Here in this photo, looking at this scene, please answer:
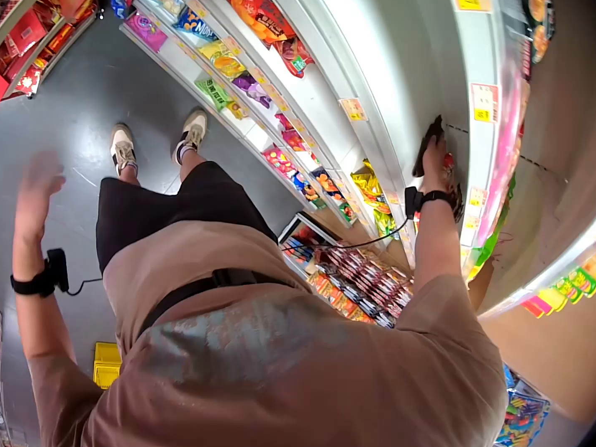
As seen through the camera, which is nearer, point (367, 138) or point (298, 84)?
point (367, 138)

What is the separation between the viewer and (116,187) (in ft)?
1.87

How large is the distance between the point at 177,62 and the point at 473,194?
1.03 metres

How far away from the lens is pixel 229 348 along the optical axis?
0.785ft

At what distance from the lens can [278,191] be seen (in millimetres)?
1633

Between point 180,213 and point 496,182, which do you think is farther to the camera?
point 180,213

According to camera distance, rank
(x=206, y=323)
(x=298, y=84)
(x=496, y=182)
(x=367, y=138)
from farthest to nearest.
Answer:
1. (x=298, y=84)
2. (x=367, y=138)
3. (x=496, y=182)
4. (x=206, y=323)

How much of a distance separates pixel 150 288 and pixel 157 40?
2.782ft

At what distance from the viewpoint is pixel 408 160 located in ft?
1.84

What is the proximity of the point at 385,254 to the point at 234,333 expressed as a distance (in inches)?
48.58

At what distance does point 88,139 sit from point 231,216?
0.82m

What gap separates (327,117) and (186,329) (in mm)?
632

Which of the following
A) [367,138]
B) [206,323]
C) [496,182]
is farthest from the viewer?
[367,138]

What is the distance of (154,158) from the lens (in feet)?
3.46

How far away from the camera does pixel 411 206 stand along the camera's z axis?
1.720 ft

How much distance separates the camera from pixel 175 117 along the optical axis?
3.202 ft

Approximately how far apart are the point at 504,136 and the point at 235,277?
38.2cm

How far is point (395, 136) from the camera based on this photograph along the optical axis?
0.47m

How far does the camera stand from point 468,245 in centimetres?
48.2

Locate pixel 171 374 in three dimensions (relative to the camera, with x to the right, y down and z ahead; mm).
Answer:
(-108, 140, 183)

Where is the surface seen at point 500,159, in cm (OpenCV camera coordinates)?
(27.4, -7.6, 25.6)

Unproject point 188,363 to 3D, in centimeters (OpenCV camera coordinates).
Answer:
(-9.7, 13.3, 19.9)
